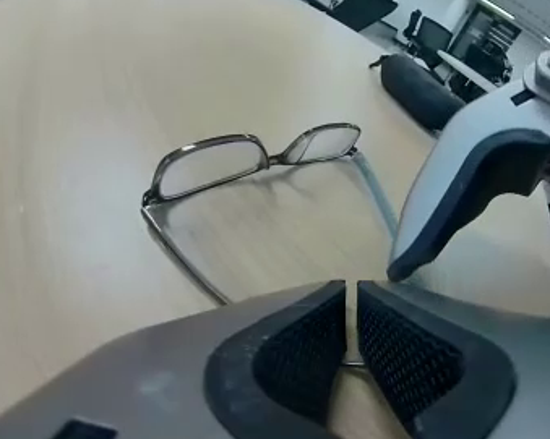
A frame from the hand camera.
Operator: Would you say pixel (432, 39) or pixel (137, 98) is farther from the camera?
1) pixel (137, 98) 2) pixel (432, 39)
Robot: 2
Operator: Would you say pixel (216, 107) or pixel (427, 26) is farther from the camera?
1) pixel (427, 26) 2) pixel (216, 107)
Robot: 1
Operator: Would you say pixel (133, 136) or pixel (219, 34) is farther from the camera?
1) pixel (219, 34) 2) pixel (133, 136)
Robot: 1
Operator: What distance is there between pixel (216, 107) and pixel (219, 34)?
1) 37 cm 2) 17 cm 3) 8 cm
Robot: 2
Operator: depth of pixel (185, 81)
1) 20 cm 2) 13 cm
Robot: 1
